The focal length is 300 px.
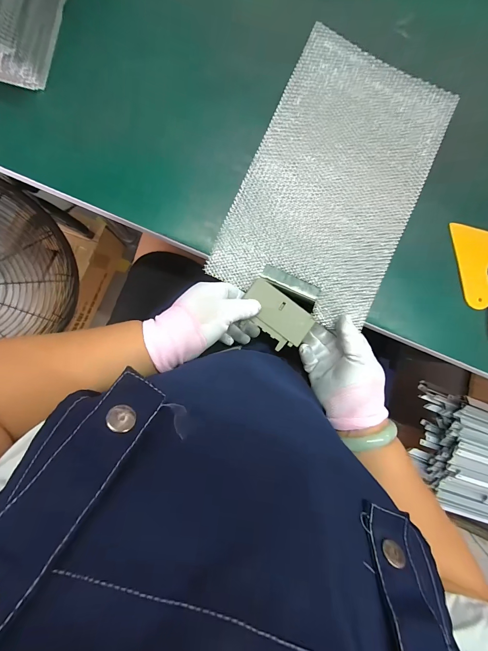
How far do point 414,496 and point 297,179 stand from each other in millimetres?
366

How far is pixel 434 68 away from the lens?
1.408 ft

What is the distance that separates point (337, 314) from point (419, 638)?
0.880 feet

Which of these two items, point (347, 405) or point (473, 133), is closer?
point (347, 405)

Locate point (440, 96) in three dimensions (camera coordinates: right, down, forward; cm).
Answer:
(24.3, -28.3, 36.7)

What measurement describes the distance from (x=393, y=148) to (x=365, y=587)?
43.2 cm

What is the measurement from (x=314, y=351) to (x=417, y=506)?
0.604ft

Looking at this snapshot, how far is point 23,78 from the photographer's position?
31.9 centimetres

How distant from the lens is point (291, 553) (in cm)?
15.3

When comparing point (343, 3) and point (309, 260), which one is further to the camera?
point (343, 3)

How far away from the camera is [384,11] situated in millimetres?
450

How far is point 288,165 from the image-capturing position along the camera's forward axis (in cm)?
35.4

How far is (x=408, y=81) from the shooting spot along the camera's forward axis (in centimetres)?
36.9

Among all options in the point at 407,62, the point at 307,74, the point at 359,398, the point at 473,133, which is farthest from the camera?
the point at 407,62

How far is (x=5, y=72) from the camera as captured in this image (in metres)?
0.301

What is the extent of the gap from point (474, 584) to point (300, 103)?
0.530m

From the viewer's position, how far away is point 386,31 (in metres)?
0.454

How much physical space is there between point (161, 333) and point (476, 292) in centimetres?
38.4

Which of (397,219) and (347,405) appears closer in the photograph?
(347,405)

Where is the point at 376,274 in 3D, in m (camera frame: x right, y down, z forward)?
(0.161, -0.063, 0.361)

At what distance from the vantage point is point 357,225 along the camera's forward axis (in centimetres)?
36.0

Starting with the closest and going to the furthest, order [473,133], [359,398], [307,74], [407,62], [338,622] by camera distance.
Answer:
[338,622] < [359,398] < [307,74] < [473,133] < [407,62]

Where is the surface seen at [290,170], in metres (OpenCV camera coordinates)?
(0.055, -0.185, 0.354)
